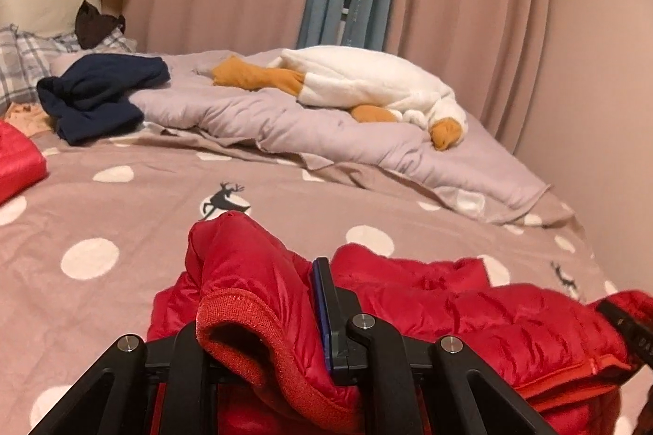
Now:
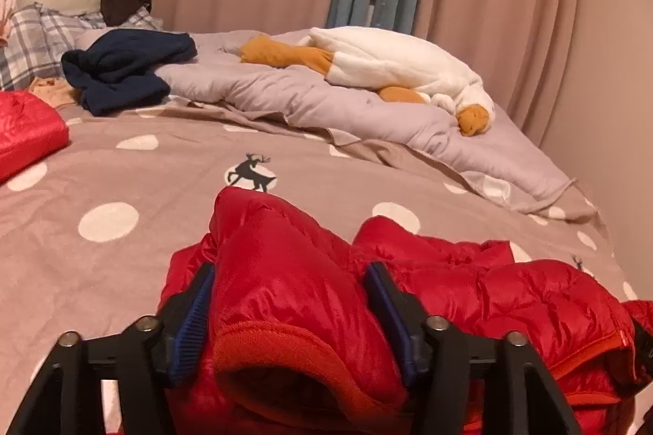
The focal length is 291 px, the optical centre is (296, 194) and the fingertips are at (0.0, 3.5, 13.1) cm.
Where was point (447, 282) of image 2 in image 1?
[414, 299]
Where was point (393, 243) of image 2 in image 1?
[366, 270]
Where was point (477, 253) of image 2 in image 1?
[450, 272]
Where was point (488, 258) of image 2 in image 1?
[461, 277]
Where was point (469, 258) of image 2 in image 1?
[442, 278]
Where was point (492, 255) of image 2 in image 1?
[466, 274]
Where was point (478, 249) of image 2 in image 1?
[452, 268]
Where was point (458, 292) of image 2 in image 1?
[425, 308]
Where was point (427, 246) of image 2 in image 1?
[400, 269]
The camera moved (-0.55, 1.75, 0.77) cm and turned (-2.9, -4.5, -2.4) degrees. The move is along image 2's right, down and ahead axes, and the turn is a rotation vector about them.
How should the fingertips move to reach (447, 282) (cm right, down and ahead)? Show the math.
Same point in image 1: (414, 299)
Lens distortion: too large to triangulate
Depth by eye ≈ 14.9 cm
Right of the camera ≈ 8.9 cm
Down from the camera ≈ 5.2 cm
Offset = (right, down, depth) - fingertips = (8.9, 5.2, 14.9) - (0.0, 3.5, 13.1) = (8.9, 1.7, 1.8) cm
Between the fingers? no
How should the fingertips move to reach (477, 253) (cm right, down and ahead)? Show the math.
Same point in image 1: (450, 272)
Lens distortion: too large to triangulate
Depth by eye ≈ 25.9 cm
Right of the camera ≈ 19.1 cm
Down from the camera ≈ 6.2 cm
Offset = (right, down, depth) - fingertips = (19.1, 6.2, 25.9) - (0.0, 3.5, 13.1) = (19.1, 2.7, 12.8) cm
Between the fingers? no
